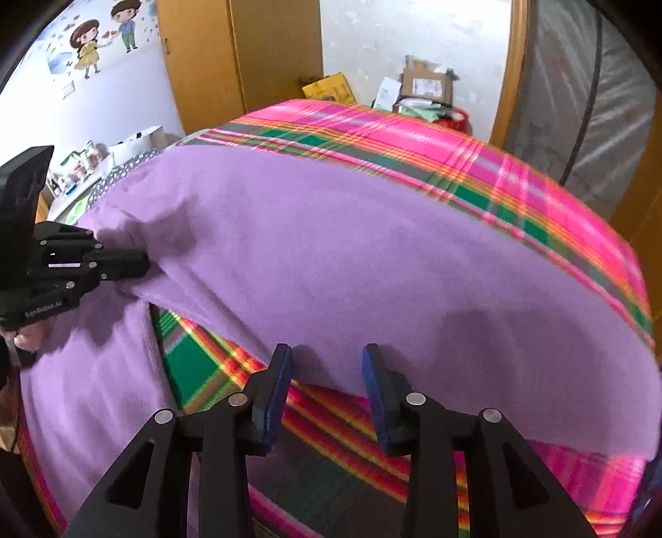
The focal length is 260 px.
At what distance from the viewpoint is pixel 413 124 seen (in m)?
0.338

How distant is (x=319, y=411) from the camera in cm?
11.6

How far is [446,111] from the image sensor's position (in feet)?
2.549

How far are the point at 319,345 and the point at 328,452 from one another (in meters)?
0.056

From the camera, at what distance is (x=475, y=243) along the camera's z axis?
0.167 meters

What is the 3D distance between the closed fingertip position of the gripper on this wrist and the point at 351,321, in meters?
0.021

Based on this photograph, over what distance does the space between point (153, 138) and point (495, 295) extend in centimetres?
164.0

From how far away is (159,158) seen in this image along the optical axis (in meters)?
0.307

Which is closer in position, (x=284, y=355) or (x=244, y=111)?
(x=284, y=355)

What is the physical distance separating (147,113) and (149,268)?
173.5 centimetres

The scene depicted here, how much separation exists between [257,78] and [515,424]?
131.5 cm

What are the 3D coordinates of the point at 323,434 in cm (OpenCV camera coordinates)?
(-0.3, 7.3, 10.9)

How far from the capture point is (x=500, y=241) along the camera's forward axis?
0.168 meters

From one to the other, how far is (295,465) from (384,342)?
0.079m

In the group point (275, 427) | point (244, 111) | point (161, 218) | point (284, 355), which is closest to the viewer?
point (275, 427)

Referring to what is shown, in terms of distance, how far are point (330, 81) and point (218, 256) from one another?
128.8 cm

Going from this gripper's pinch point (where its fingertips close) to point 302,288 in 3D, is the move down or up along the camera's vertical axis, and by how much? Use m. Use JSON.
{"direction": "up", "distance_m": 0.034}

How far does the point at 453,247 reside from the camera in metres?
0.165

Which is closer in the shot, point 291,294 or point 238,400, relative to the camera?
point 238,400

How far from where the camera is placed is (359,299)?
0.475 ft

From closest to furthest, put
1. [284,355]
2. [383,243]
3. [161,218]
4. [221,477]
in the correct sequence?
1. [221,477]
2. [284,355]
3. [383,243]
4. [161,218]

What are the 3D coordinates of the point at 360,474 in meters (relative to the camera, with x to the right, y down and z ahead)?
(0.014, 0.091, 0.096)

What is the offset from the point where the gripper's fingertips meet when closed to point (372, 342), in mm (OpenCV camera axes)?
(21, -6, 1)

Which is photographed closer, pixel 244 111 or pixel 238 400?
pixel 238 400

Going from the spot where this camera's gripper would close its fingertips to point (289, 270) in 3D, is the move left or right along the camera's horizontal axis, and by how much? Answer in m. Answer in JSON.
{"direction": "left", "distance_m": 0.027}

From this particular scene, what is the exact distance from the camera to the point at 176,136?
4.363ft

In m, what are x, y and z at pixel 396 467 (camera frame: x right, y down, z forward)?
(0.032, 0.088, 0.097)
